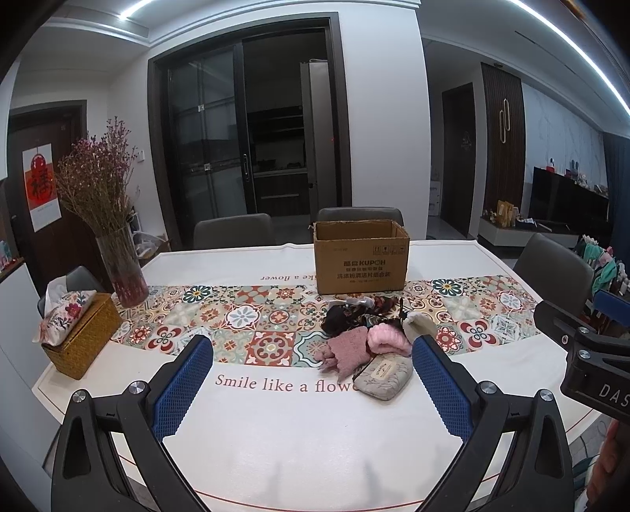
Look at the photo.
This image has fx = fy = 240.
Query: Which item needs a wide doorway for the arm to carry it through, the grey patterned pouch or the open cardboard box at 361,256?
Result: the open cardboard box
Query: If you moved each item into the custom-cut foam slot meant for the other, which would drop in easily, the open cardboard box at 361,256 or the grey patterned pouch?
Result: the grey patterned pouch
